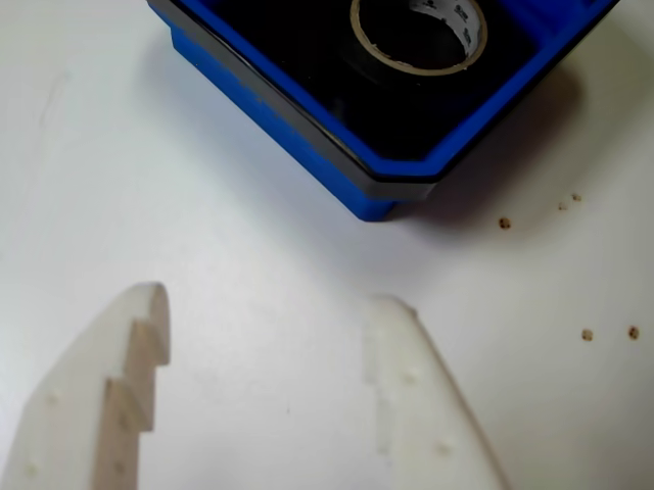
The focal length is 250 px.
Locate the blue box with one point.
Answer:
[295, 121]

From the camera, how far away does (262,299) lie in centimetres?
18.9

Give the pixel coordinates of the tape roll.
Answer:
[380,46]
